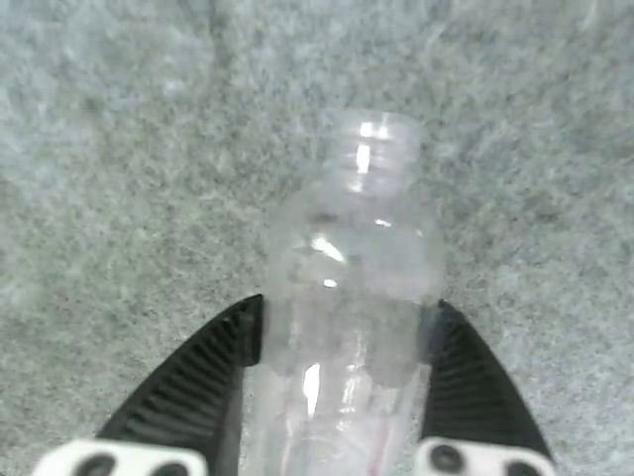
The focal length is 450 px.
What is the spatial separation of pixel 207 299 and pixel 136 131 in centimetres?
5.1

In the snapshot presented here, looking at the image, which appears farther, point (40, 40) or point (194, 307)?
point (194, 307)

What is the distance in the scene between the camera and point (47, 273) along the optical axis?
0.130 metres

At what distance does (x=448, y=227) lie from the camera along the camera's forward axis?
121mm

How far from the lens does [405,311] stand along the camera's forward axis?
12.3 cm

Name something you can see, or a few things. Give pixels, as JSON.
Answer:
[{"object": "clear uncapped plastic bottle", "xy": [358, 239]}]

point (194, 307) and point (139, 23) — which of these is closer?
point (139, 23)

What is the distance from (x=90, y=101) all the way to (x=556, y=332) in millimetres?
143

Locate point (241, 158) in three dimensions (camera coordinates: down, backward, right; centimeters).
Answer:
(-2.1, -11.5, -2.2)

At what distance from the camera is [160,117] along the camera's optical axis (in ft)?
0.364

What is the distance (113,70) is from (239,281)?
0.206ft

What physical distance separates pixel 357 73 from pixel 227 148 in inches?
1.46

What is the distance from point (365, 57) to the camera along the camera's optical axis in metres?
0.103

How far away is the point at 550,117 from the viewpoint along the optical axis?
0.354 ft

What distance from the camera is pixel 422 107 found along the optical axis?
0.108 m

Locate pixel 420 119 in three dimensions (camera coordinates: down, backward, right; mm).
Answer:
(-29, -109, 23)

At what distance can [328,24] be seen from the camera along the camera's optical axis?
10.1cm
